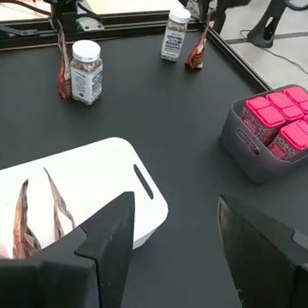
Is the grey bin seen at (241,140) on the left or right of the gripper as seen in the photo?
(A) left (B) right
B

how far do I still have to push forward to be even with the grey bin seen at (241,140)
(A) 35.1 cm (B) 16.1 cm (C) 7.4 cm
A

